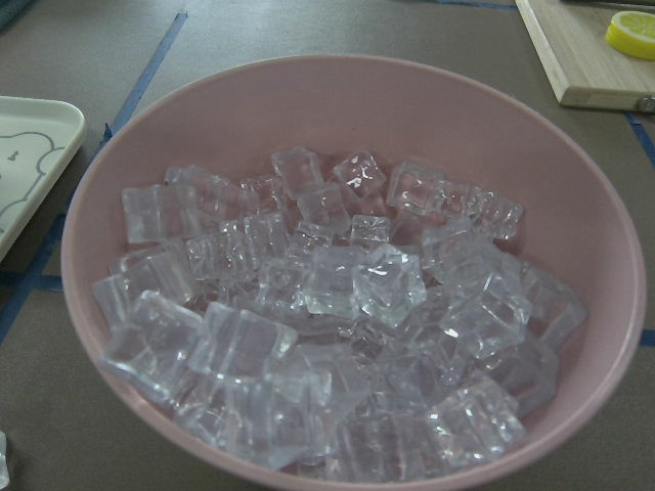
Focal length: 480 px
[INFO] estimated depth of the point at column 434, row 140: 24.9 cm
[INFO] the point at column 132, row 389–the point at column 265, row 413 distance: 3.7 cm
[INFO] the point at column 265, row 413 depth value: 13.8 cm
[INFO] viewer distance to the point at column 81, row 319: 13.8 cm
[INFO] extra depth of the point at column 447, row 138 over the point at column 243, row 247: 3.4 cm
